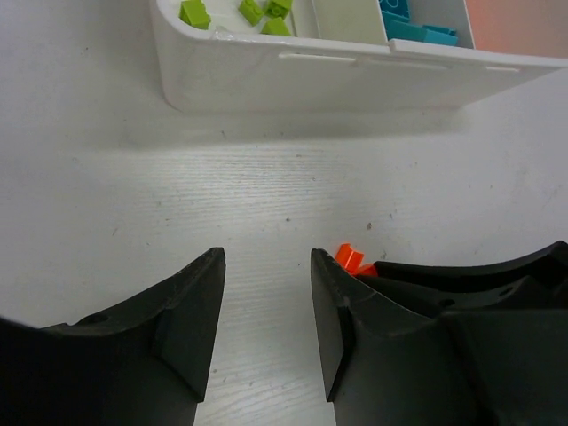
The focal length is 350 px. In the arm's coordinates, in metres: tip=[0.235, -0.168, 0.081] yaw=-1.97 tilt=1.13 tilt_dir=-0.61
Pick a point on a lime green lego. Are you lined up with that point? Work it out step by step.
Lime green lego: pixel (193, 15)
Spot straight below the gripper: (226, 265)
Error right in the image ≈ -0.032 m
Error up in the image ≈ 0.155 m
Image right, in the arm's axes = (cos(yaw), sin(yaw)) = (cos(-1.97), sin(-1.97)) = (-0.389, -0.921)
Image up, in the arm's axes = (-sin(yaw), cos(yaw)) = (0.921, -0.389)
Move = error right × image right + error up × image up = -0.032 × (-0.389, -0.921) + 0.155 × (0.921, -0.389) = (0.155, -0.031) m
Goal = tip + move = (0.235, -0.168) + (0.155, -0.031) = (0.390, -0.199) m
Distance to move = √(0.155² + (-0.031)²) = 0.158 m
Lined up (within 0.02 m)? 0.158 ≥ 0.02, so no
